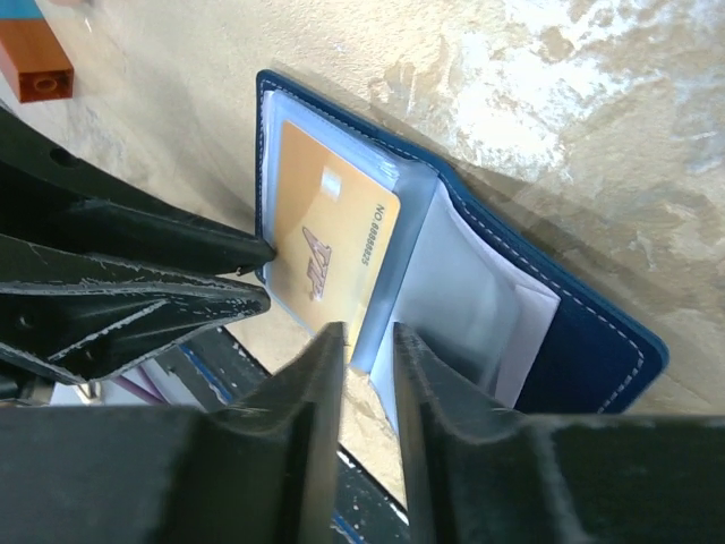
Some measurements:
1. Please say which way the blue cover seen at column 597, row 362 must be moved horizontally for it to be centred in this photo.
Left.
2. one word, left or right: which side of the blue cover seen at column 597, row 362 is the gold credit card seen at column 335, row 218 on in the picture?
Left.
3. Looking at the frame, which way is the gold credit card seen at column 335, row 218 from the blue cover seen at column 597, row 362, up or down?
Up.
4. Is the gripper's fingertip position past the gold credit card seen at column 335, row 218 after moving 2.1 inches forward?
Yep.
